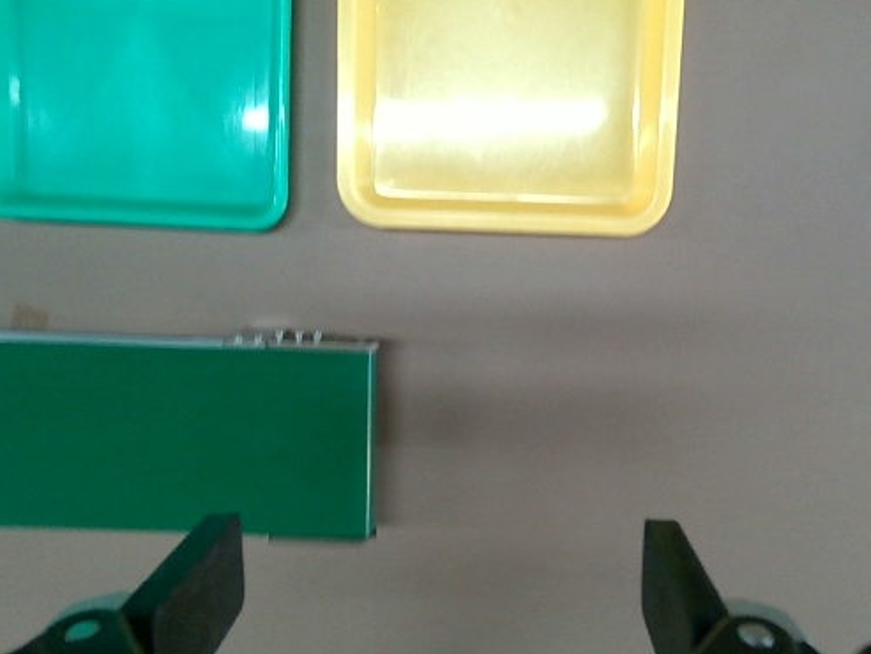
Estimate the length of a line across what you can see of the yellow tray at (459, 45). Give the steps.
Physical span ≈ 26.2 cm
Edge pixels: (340, 44), (679, 48)
Span in pixels = √((679 - 340)² + (48 - 44)²) = 339 px
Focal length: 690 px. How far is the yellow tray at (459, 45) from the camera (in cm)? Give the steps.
Distance from the camera = focal length × physical span / span in pixels = 690 × 26.2 / 339 = 53.3 cm
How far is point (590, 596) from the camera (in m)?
0.611
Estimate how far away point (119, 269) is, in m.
0.569
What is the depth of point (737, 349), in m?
0.583
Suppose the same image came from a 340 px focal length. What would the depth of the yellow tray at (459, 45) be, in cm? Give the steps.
Distance from the camera = focal length × physical span / span in pixels = 340 × 26.2 / 339 = 26.3 cm
